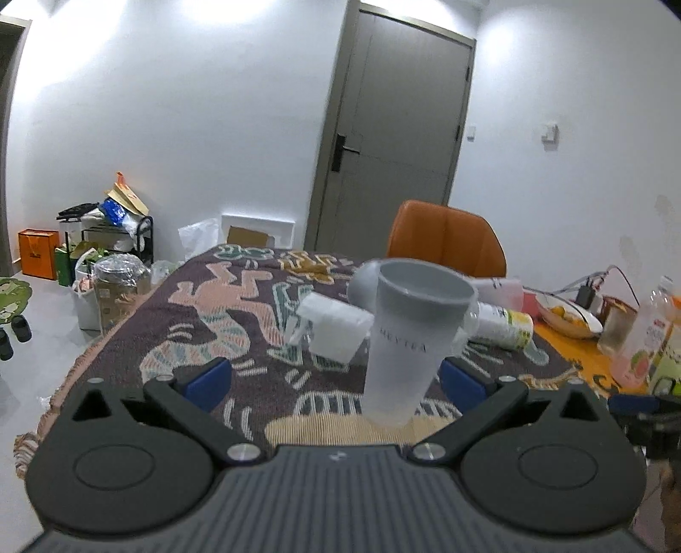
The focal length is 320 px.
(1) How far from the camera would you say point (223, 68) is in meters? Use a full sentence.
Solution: Point (223, 68) has a depth from the camera of 1.433 metres.
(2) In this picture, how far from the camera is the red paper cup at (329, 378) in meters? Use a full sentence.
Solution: I'd need a view that shows the red paper cup, and this one doesn't.
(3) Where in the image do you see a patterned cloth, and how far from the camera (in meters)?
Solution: (204, 323), 0.380 metres
